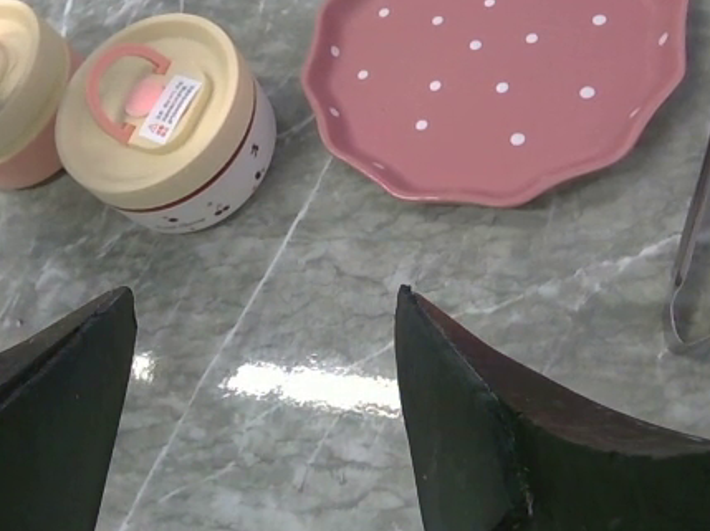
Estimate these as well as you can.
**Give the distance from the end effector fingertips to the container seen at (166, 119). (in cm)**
21.7 cm

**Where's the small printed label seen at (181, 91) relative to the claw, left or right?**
left

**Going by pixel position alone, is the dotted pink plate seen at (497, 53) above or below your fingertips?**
above

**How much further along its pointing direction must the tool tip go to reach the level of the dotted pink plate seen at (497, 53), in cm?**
21.6 cm

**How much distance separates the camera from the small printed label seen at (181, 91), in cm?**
34.9 cm

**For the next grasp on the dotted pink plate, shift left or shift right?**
right

